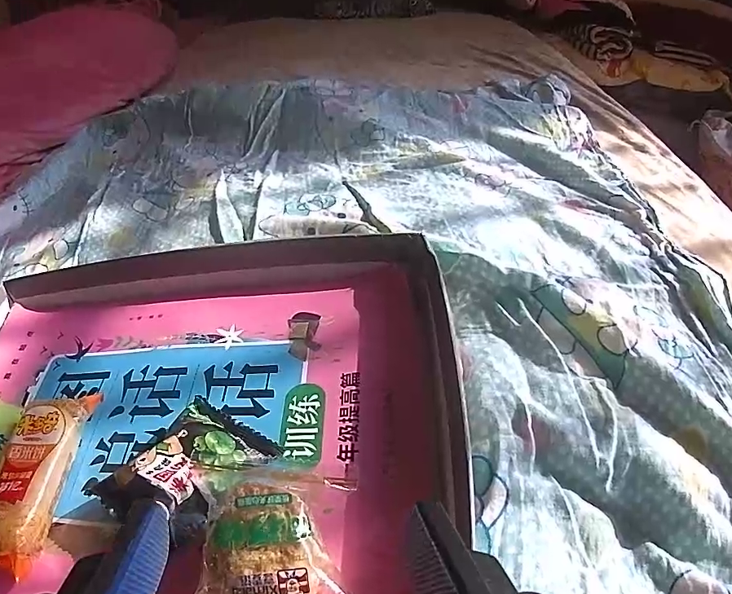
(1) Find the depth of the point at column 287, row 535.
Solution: roughly 14.7 centimetres
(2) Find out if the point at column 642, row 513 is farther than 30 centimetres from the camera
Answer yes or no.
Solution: no
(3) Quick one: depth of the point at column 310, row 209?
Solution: roughly 39.7 centimetres
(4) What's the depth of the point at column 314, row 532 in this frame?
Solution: roughly 15.2 centimetres
